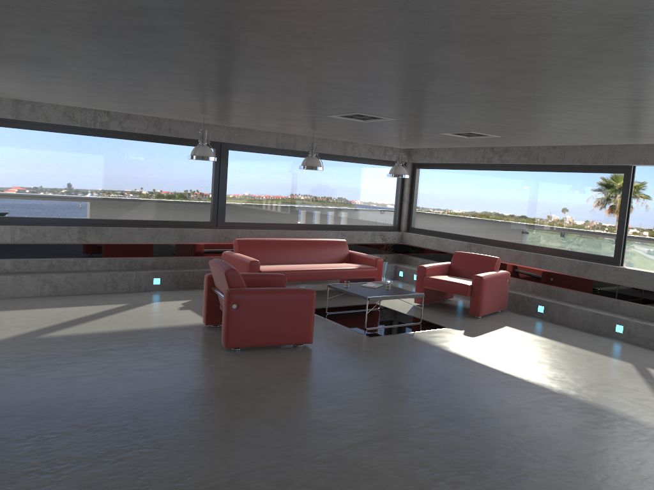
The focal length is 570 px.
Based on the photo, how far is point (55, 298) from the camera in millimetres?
7994

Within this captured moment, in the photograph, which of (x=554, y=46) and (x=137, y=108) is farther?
(x=137, y=108)

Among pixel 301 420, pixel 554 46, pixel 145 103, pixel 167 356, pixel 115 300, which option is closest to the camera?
pixel 554 46

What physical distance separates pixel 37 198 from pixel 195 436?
575 cm

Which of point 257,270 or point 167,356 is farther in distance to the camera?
point 257,270

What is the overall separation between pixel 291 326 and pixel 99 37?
3.77 meters

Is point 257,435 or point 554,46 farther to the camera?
point 257,435

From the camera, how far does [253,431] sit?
4208 mm

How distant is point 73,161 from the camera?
8516mm

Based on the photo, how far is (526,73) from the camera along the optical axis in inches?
139

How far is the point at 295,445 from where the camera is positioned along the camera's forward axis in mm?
4033

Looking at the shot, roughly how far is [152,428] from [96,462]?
0.57 metres

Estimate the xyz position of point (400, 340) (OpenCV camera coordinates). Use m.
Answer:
(0.92, 1.19, 7.07)

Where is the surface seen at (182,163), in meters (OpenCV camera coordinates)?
(-2.41, -1.37, 9.46)

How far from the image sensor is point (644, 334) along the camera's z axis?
25.1 feet

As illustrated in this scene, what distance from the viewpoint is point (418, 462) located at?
3.91 metres

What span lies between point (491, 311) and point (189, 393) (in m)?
5.48

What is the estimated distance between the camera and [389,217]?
12153 mm

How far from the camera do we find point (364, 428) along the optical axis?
4406 millimetres

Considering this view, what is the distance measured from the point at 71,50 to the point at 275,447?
10.1 ft

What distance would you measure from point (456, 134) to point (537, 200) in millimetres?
2942

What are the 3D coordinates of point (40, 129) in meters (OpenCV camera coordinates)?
(-4.13, -1.67, 8.17)

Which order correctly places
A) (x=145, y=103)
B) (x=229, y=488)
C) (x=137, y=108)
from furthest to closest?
(x=137, y=108) → (x=145, y=103) → (x=229, y=488)
